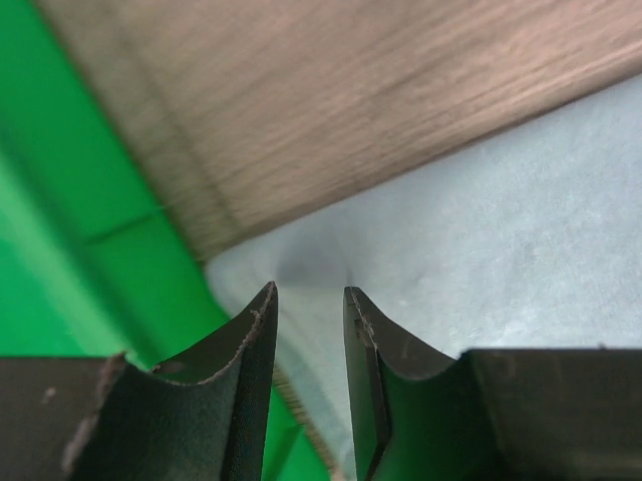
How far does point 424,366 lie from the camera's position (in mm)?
74

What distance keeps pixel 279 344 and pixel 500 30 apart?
0.494ft

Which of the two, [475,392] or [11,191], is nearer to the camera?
[475,392]

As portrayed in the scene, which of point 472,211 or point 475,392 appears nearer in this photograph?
point 475,392

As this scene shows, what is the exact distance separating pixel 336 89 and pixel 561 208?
0.084 metres

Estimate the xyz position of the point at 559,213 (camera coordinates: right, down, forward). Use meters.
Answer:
(0.077, -0.009, 0.127)

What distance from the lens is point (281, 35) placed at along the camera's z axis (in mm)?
135

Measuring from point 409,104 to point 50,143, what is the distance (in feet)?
0.412

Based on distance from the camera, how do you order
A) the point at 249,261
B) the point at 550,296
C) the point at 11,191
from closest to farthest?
the point at 11,191
the point at 550,296
the point at 249,261

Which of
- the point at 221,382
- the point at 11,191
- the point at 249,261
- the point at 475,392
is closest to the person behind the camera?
the point at 475,392

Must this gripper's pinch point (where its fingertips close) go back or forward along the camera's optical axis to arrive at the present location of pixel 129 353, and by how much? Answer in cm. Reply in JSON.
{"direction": "back", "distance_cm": 2.0}

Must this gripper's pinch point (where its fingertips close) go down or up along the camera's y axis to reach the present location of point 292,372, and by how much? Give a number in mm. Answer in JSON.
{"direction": "down", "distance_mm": 45}

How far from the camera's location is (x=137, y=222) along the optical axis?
0.161 m

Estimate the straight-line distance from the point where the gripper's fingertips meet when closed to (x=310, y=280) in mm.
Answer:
19

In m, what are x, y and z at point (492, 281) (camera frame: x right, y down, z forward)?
(0.062, 0.014, 0.143)

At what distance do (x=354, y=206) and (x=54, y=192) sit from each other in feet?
0.337

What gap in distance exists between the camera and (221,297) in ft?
0.612

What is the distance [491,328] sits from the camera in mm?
150

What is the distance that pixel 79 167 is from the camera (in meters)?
0.145

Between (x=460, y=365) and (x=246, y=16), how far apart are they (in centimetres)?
14.0

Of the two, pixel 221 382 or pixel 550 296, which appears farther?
pixel 550 296

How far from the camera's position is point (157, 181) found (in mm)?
176

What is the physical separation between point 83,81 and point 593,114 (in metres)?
0.193

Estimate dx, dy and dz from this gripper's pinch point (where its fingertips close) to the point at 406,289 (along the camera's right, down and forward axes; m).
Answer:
(0.037, 0.000, 0.006)

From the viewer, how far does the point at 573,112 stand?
116 mm

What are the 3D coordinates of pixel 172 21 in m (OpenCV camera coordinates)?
(-0.056, -0.083, 0.146)

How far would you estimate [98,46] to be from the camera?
160 millimetres
